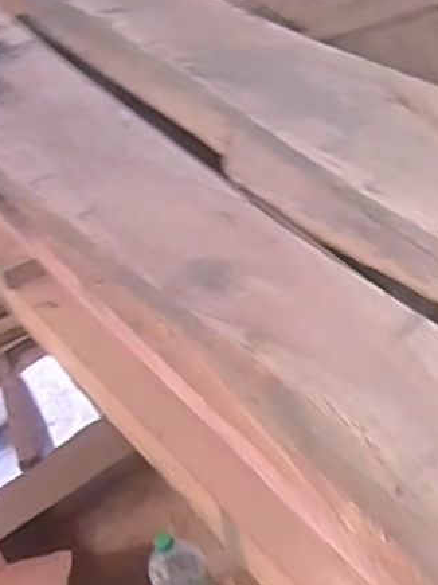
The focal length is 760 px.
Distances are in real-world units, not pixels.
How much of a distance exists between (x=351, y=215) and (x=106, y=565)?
2.797ft

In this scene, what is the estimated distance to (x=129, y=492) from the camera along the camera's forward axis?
5.258ft

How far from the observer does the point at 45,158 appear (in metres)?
1.262

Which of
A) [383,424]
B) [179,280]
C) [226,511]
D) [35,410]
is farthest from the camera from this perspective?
[35,410]

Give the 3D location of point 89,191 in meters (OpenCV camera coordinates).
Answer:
(-0.200, -0.157, 1.191)

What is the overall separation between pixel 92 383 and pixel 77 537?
0.298 meters

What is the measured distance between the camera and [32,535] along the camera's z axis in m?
1.491

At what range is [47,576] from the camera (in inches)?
53.99

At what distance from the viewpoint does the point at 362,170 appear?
1.171m

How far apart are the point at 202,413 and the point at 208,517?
18.5cm

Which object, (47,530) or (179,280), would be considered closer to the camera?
(179,280)

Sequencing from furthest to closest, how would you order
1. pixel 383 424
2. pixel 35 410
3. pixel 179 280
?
pixel 35 410, pixel 179 280, pixel 383 424

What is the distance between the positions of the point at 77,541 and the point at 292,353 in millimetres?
805

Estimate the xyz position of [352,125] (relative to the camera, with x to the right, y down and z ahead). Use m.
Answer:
(0.232, -0.289, 1.285)

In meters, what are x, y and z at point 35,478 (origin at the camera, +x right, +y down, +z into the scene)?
(-0.330, 0.335, 1.422)

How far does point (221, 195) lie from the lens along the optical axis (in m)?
1.168

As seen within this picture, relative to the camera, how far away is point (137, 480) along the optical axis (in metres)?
1.600

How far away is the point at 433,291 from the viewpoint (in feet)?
3.264

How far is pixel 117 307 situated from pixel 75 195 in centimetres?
22.1

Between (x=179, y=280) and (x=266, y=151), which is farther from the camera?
(x=266, y=151)

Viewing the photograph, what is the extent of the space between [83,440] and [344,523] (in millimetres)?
632

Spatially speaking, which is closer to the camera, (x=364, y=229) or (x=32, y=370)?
(x=364, y=229)

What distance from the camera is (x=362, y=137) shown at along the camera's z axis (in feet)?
4.111
